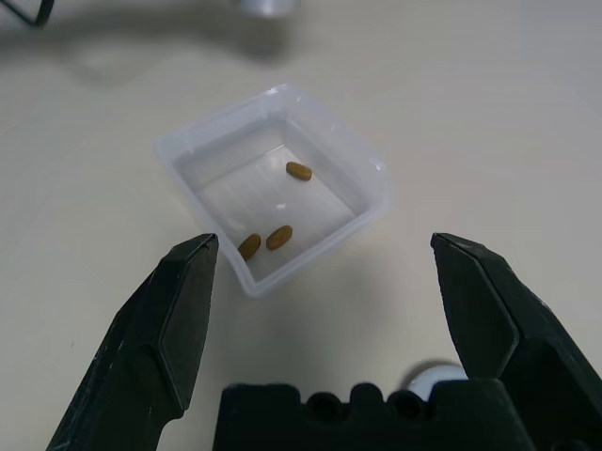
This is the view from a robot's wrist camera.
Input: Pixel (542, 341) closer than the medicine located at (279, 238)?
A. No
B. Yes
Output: B
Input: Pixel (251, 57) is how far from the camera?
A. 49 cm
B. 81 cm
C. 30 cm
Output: C
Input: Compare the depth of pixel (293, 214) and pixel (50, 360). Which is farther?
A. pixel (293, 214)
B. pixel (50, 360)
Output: A
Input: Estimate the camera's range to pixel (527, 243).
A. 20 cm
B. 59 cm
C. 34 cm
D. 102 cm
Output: A
